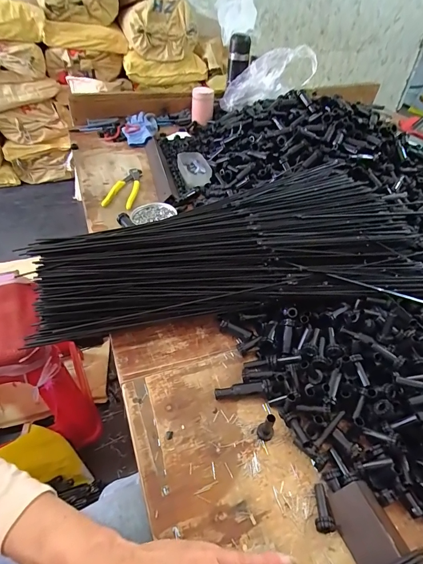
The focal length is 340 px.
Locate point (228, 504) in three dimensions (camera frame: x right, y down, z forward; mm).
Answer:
(17, 218, 331)

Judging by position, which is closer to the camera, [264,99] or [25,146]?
[264,99]

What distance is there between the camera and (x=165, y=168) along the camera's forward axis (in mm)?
818

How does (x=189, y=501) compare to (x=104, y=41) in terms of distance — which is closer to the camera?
(x=189, y=501)

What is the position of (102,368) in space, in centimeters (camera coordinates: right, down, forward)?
(-40.5, 32.1, 124.9)

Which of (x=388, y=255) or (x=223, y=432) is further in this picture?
(x=388, y=255)

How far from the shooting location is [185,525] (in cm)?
31.7

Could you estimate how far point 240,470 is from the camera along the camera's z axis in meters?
0.356

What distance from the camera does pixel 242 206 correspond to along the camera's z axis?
52.4cm

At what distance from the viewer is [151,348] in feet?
1.503

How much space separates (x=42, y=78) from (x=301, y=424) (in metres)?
2.110

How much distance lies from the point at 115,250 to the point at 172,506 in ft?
1.018

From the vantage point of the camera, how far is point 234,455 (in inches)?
14.44

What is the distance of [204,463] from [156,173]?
2.127 ft

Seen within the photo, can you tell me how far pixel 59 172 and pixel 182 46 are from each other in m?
1.023

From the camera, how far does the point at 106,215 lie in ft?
2.251

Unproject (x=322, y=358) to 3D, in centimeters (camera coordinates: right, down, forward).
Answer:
(13.6, 9.4, 41.4)

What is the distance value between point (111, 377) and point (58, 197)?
4.758ft

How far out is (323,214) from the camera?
512 mm

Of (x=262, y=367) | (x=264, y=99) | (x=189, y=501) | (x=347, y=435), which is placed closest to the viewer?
(x=189, y=501)

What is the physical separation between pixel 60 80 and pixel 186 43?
687mm

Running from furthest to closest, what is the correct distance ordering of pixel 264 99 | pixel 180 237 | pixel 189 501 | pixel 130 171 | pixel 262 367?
1. pixel 264 99
2. pixel 130 171
3. pixel 180 237
4. pixel 262 367
5. pixel 189 501

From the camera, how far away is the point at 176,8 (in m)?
1.688
